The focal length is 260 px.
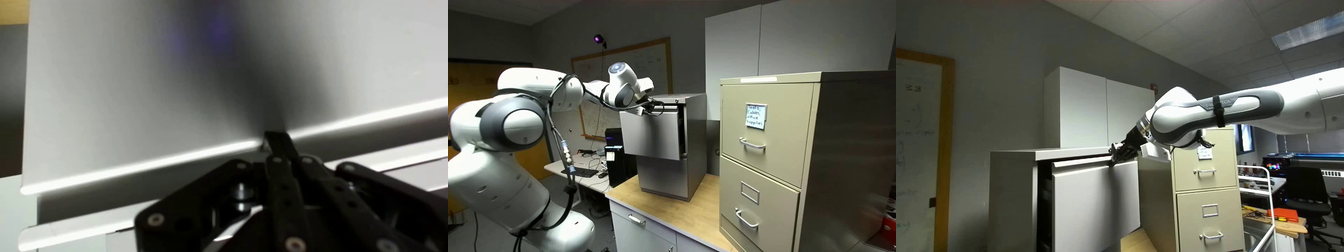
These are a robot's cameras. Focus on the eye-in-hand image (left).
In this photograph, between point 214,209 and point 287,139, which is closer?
point 214,209

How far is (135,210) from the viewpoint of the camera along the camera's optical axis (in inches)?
5.97

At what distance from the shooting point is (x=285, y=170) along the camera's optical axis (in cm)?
11.5

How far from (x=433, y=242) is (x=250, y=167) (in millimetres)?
72

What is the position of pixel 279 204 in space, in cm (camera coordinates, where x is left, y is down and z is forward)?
(-1.9, 2.6, 8.8)

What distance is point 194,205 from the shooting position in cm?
9.3

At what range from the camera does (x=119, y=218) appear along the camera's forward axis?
0.149 m

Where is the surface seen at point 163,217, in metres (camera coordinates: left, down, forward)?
(0.021, 0.031, 0.087)

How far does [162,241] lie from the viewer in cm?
8.0

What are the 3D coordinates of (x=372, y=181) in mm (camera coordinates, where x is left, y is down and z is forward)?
(-62, 23, 109)

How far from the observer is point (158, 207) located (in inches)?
3.61

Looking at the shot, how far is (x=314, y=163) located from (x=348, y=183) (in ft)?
0.056

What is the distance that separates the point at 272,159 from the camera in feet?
0.413

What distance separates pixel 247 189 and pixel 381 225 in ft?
0.187

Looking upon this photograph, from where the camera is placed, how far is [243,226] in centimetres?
8.8

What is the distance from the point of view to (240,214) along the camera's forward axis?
0.121 metres

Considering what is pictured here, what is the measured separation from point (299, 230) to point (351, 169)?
5.8cm

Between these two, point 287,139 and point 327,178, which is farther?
point 287,139

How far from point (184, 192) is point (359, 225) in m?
0.061

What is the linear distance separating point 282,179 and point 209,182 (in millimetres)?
29
